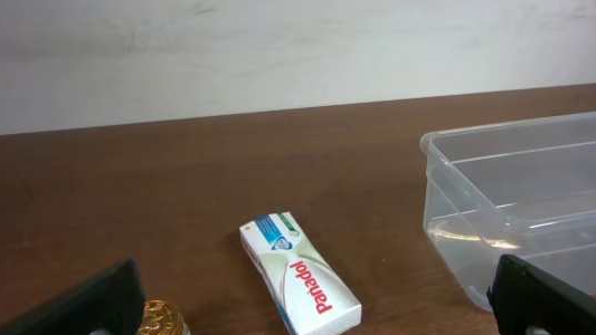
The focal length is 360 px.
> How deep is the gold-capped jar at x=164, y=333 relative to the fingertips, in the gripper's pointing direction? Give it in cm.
7.0 cm
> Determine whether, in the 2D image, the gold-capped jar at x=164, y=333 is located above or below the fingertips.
below
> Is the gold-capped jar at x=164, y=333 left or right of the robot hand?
left
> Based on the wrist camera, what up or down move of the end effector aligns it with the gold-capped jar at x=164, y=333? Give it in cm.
11.7 cm down
